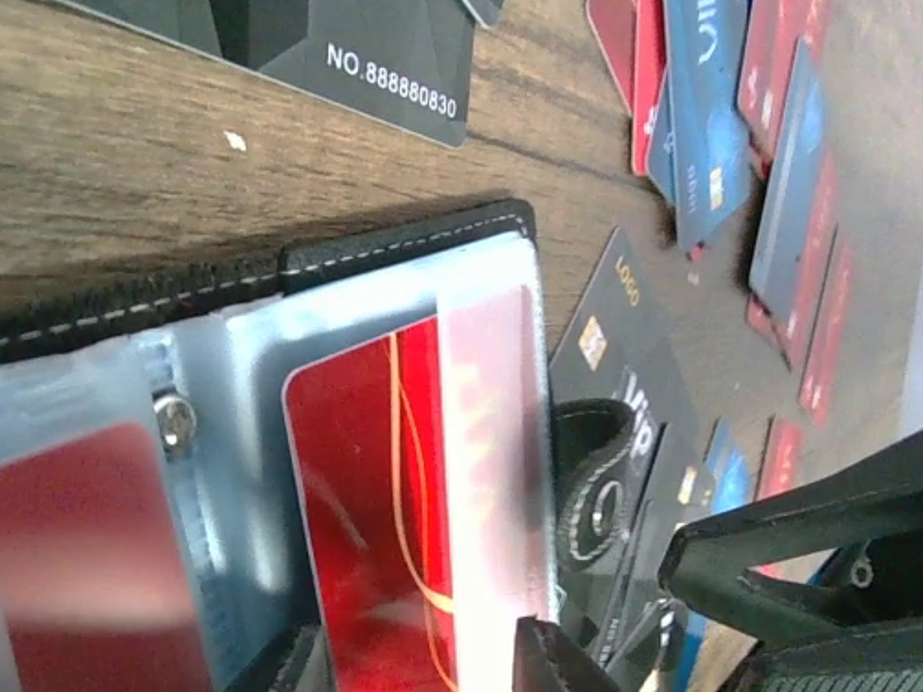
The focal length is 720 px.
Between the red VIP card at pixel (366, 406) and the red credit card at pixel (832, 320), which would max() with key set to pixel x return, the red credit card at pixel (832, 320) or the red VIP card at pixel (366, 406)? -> the red credit card
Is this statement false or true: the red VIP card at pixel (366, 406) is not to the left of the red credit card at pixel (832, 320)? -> false
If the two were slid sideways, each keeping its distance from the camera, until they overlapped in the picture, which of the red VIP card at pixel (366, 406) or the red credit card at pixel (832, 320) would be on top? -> the red VIP card
